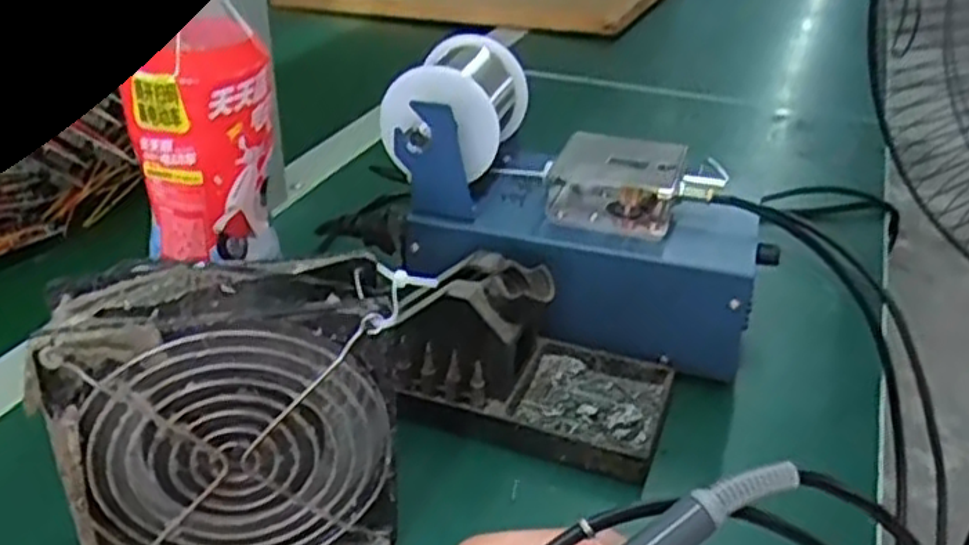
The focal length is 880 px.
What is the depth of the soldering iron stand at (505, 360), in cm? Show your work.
Opposite edges: (400, 326), (668, 405)
True size: about 13.6 cm
Size in pixels = sqrt((668 - 400)^2 + (405 - 326)^2) = 279 px
Distance from the camera = focal length * true size / size in pixels = 880 * 13.6 / 279 = 42.9 cm
